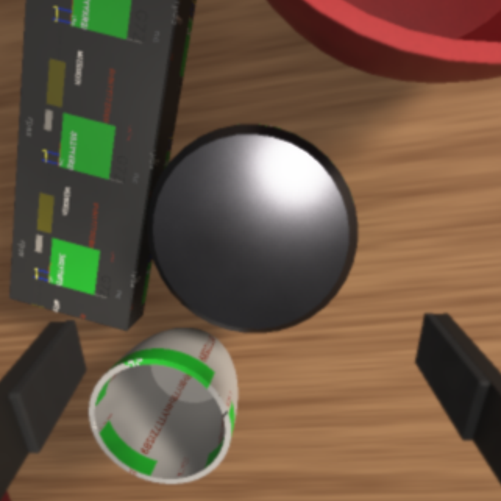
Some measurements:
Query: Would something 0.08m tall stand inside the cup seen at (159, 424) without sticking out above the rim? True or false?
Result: False.
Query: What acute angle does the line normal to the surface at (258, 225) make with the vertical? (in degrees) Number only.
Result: 0
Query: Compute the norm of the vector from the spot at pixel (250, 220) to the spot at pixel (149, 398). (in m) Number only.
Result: 0.12
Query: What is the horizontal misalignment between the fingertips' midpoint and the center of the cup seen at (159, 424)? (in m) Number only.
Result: 0.08
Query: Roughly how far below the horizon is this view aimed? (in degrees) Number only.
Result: 74
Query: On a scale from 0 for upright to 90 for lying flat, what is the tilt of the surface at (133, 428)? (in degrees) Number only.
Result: 5
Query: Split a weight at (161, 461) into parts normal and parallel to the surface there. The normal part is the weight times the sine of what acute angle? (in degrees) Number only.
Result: 2
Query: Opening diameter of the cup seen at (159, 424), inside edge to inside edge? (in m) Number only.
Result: 0.06
